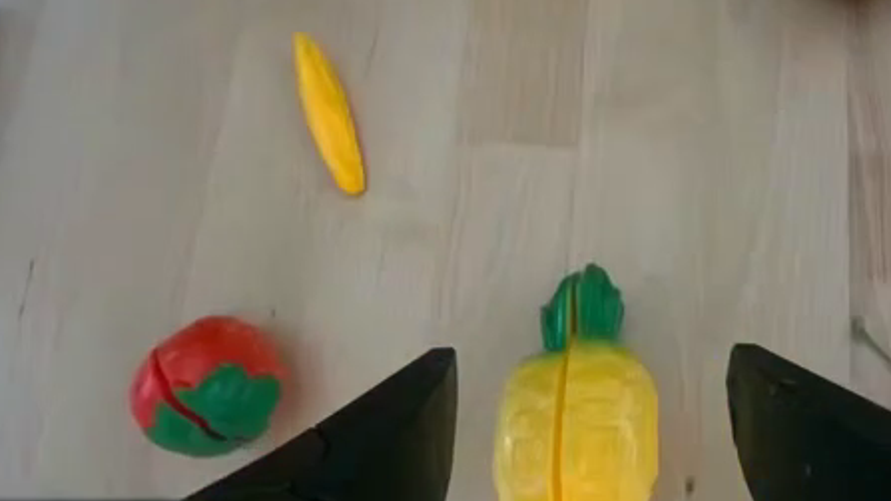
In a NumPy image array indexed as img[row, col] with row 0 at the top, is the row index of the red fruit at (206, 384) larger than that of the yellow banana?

yes

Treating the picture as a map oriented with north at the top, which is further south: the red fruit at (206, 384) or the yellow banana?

the red fruit

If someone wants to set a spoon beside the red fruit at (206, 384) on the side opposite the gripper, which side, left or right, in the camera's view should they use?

left

